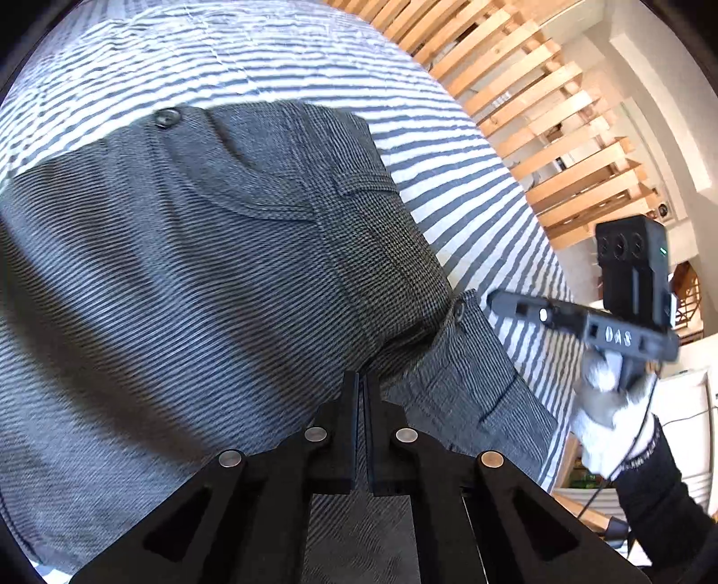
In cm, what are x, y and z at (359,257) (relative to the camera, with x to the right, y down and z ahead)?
(0.0, -2.9, 18.3)

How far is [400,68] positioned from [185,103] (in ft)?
1.23

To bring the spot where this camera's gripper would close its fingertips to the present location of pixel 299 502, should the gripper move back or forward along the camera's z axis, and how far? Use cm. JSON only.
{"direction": "back", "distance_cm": 8.0}

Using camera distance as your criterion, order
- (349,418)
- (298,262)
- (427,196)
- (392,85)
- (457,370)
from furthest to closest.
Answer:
1. (392,85)
2. (427,196)
3. (457,370)
4. (298,262)
5. (349,418)

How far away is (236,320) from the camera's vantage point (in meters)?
0.13

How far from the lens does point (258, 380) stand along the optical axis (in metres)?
0.13

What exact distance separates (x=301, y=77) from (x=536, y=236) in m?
0.42

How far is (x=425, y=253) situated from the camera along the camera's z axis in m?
0.21

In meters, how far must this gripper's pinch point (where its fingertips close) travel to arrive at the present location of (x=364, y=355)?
0.03

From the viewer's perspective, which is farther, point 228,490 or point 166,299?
point 166,299

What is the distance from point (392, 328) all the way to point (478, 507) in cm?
13.2

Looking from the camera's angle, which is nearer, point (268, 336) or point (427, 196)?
point (268, 336)

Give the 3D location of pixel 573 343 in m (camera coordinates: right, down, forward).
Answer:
(0.384, 0.076, 0.380)

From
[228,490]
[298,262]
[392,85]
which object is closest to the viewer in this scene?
[228,490]

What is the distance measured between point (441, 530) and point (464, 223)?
284mm

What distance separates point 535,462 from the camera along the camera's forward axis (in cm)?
23.0

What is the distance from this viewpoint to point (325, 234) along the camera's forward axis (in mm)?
176

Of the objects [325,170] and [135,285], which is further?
[325,170]

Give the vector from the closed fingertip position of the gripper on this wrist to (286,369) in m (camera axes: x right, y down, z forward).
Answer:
(-0.039, 0.001, 0.010)

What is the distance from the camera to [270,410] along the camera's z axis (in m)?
0.13

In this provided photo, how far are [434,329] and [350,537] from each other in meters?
0.16

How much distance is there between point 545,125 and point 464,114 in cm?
16.0

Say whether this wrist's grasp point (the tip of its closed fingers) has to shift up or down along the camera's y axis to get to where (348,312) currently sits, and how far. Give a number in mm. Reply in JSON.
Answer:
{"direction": "up", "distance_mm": 28}

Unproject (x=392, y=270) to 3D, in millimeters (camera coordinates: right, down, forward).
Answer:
(23, -22, 193)

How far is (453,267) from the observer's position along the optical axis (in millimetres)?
242

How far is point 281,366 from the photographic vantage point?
0.14m

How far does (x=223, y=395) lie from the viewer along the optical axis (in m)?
0.12
